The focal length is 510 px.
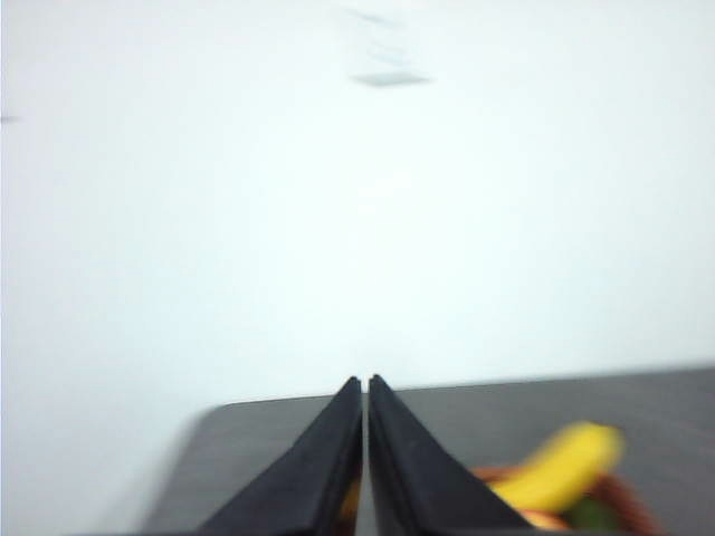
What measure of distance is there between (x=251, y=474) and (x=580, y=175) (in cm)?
60.8

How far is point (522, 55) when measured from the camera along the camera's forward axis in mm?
690

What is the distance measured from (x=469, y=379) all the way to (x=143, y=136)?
600 mm

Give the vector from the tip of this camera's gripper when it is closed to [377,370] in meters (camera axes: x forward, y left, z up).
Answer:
(0.679, -0.016, -0.131)

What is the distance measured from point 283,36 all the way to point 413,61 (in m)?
0.18

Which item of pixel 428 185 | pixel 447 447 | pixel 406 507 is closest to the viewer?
pixel 406 507

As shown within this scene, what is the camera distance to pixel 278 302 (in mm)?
761

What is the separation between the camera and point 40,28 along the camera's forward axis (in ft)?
2.11

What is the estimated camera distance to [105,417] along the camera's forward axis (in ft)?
2.63

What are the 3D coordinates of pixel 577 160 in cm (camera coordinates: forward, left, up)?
(72.8, -30.1, 15.6)

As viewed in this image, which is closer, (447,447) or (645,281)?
(447,447)

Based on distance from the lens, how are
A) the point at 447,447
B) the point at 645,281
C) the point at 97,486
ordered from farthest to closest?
the point at 97,486, the point at 645,281, the point at 447,447

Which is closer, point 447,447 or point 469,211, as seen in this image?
point 447,447

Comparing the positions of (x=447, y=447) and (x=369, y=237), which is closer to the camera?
(x=447, y=447)

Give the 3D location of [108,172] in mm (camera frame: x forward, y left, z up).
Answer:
(697, 351, 132)

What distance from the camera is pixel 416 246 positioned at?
748 millimetres

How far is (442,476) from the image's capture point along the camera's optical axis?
0.257 feet

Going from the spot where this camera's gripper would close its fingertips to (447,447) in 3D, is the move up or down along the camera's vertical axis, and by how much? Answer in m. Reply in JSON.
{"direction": "down", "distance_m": 0.205}

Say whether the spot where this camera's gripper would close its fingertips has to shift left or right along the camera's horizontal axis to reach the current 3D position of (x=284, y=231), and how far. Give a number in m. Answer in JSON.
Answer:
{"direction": "left", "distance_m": 0.119}

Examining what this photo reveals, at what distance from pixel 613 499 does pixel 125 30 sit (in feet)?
2.53

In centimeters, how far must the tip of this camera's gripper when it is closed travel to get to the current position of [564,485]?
43.6

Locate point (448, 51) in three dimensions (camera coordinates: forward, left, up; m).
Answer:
(0.684, -0.111, 0.292)

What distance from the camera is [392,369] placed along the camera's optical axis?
80.2cm

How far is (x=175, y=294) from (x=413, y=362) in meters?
0.38

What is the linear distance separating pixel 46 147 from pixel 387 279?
1.640 ft

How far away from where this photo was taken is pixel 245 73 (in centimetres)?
67.6

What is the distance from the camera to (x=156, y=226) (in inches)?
28.33
